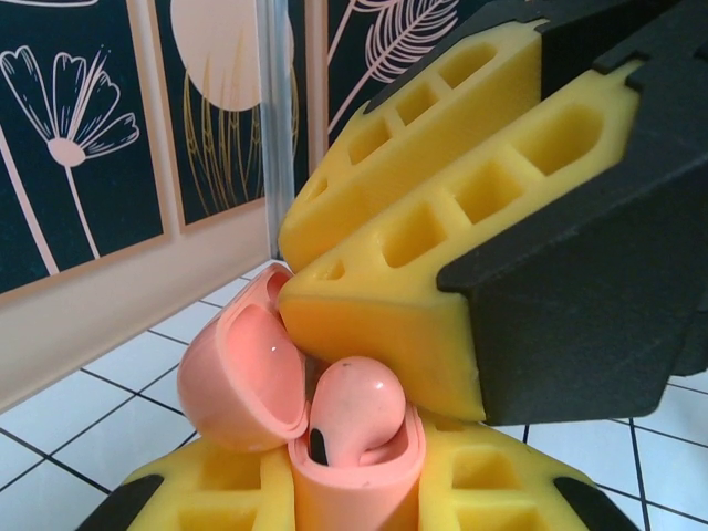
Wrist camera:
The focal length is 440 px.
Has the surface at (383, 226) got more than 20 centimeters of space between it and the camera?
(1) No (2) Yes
(1) No
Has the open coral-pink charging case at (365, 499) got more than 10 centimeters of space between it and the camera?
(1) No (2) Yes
(1) No
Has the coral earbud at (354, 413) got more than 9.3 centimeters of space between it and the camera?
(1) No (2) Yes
(1) No
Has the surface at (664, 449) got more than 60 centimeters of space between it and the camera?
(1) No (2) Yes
(1) No
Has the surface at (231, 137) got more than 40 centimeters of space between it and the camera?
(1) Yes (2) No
(1) Yes
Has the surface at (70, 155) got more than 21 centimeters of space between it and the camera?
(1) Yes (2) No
(1) Yes
